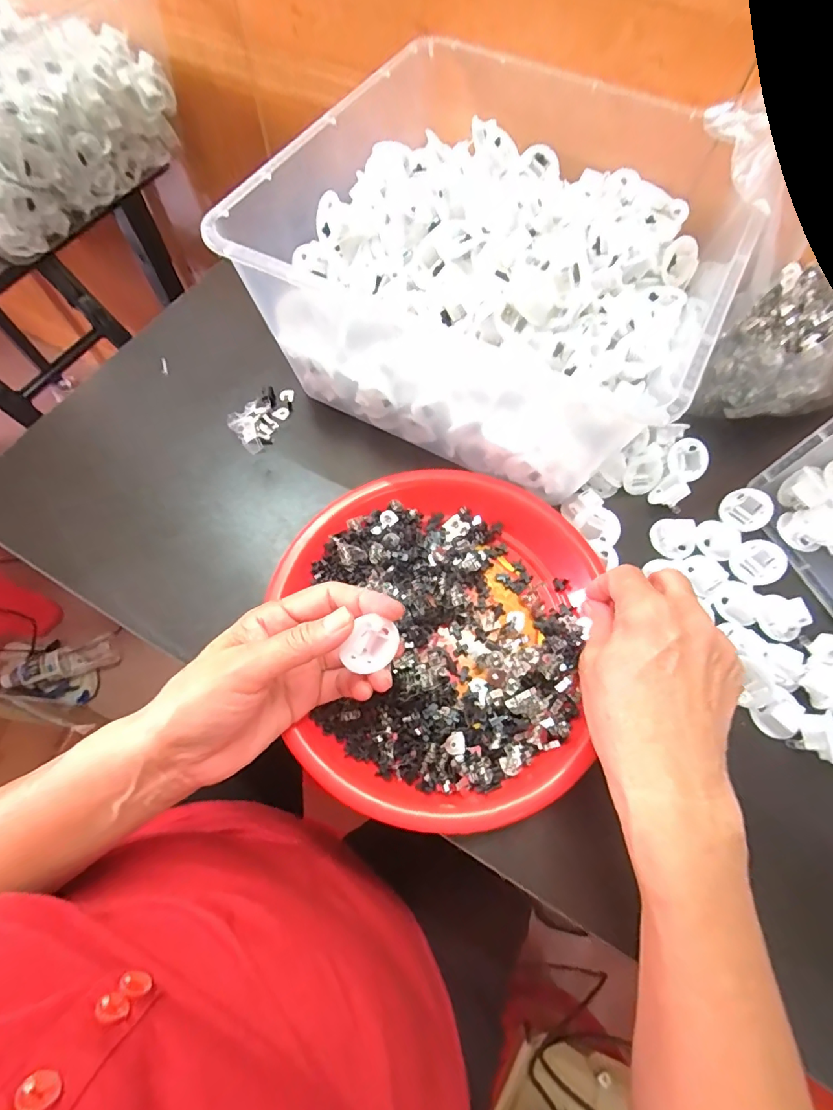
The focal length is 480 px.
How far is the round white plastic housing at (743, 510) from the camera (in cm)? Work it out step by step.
Endpoints: (718, 510), (774, 510)
Real size ≈ 4.4 cm
Size in the image = 774 - 718 = 56 px
Depth = focal length × real size / size in the image = 480 × 4.4 / 56 = 37.7 cm
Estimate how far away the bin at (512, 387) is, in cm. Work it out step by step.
Endpoints: (210, 209), (688, 408)
Real size ≈ 40.7 cm
Size in the image = √((688 - 210)² + (408 - 209)²) = 518 px
Depth = focal length × real size / size in the image = 480 × 40.7 / 518 = 37.7 cm
